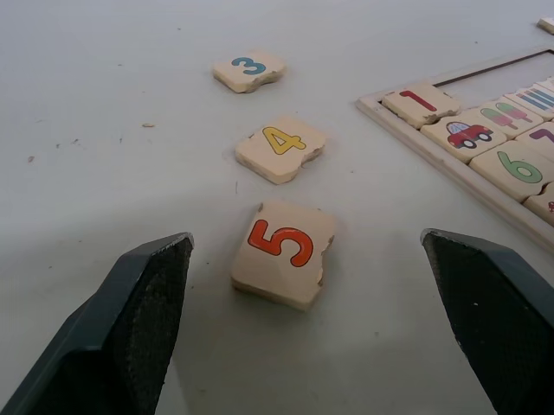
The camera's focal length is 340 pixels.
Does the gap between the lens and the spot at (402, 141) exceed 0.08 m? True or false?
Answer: True.
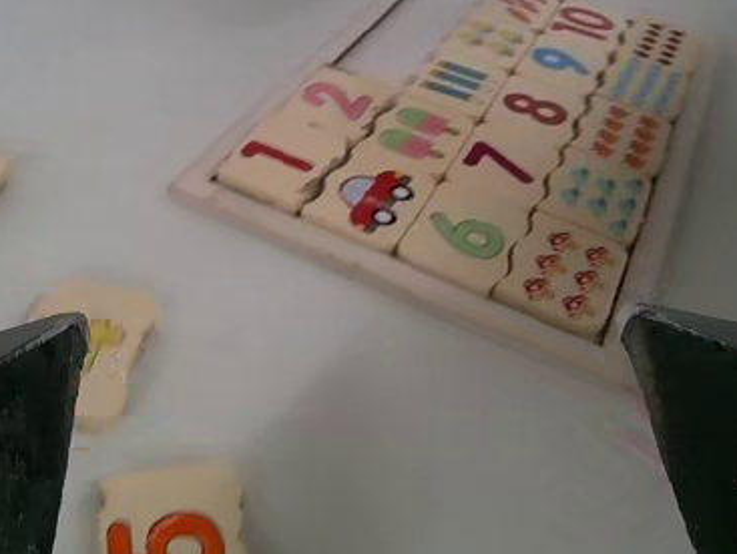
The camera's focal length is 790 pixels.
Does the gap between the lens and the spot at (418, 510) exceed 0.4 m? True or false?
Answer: False.
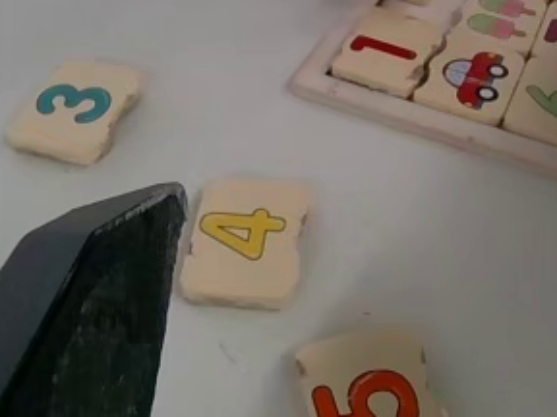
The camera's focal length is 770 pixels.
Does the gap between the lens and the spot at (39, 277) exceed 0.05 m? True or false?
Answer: True.
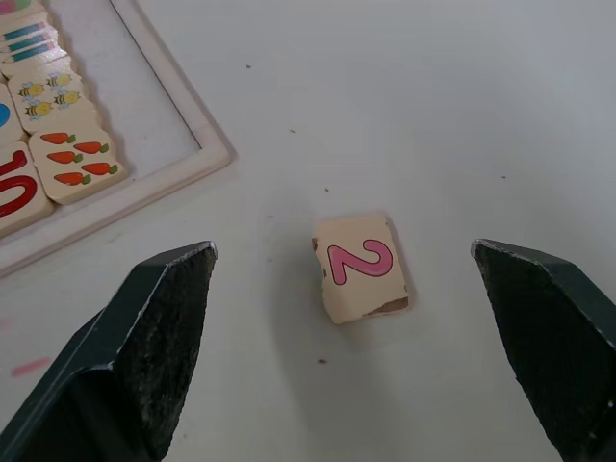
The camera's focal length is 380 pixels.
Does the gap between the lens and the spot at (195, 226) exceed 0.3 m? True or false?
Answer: False.
